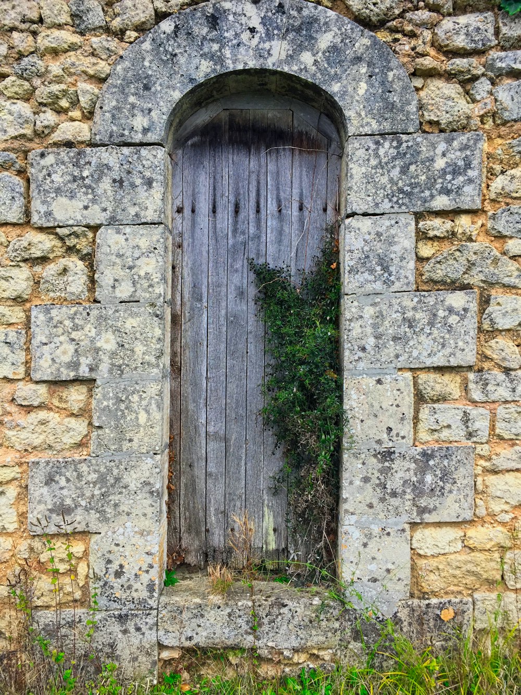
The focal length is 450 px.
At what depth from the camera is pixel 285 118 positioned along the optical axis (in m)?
2.71

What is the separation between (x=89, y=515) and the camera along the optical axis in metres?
2.31

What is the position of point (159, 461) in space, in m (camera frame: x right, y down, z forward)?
(-0.53, 0.59, 2.36)

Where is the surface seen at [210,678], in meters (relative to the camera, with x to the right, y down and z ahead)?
(-0.26, 1.69, 2.31)

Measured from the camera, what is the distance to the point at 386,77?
7.57 feet

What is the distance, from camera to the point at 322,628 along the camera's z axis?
230 cm

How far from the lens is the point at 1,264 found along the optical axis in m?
2.35

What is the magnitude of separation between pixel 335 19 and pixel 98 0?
4.00 feet

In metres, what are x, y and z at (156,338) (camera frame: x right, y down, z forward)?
(-0.54, -0.05, 2.35)

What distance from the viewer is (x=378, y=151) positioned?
2.33 meters

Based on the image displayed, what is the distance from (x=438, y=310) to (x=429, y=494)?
0.94 meters

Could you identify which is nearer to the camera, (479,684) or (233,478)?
(479,684)

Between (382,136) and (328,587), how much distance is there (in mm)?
2406

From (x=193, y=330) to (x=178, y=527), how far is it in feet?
3.87

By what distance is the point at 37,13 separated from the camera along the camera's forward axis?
91.9 inches

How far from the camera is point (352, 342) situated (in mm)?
2336

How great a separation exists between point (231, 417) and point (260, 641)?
116cm

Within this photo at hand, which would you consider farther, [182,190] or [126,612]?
[182,190]

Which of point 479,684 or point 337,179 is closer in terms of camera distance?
point 479,684

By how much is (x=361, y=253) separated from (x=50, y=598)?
2396 mm

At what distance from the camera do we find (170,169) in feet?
8.55
